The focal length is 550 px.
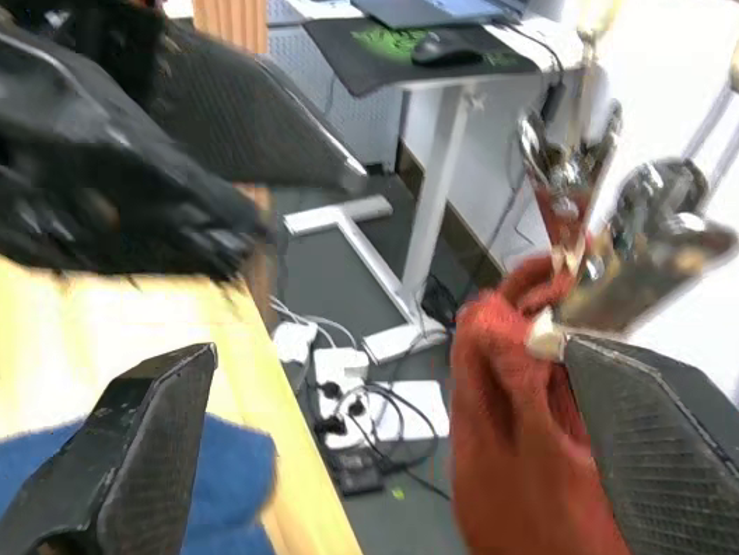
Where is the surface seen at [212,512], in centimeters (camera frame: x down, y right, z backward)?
(12.1, -8.2, -27.4)

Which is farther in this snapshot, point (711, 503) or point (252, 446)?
point (252, 446)

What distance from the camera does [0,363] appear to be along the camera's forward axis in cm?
32.9

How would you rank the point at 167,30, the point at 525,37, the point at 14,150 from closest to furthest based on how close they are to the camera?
the point at 14,150, the point at 167,30, the point at 525,37

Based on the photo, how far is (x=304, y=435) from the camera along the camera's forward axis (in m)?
0.315

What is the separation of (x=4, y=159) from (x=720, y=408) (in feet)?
0.312

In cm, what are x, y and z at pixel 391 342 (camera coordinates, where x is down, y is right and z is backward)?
(13.5, 4.4, -113.8)

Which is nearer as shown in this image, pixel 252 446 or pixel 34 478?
pixel 34 478

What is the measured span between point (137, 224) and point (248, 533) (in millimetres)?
244

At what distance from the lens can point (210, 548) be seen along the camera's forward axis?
10.24 inches

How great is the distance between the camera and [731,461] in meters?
0.064

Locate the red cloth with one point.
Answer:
(526,428)

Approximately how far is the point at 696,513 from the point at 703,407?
0.013 meters

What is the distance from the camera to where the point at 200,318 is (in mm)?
373

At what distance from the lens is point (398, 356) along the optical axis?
112.8cm

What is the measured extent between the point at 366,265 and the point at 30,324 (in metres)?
0.988

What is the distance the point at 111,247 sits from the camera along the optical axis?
0.067 metres

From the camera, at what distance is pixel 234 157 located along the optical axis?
115mm
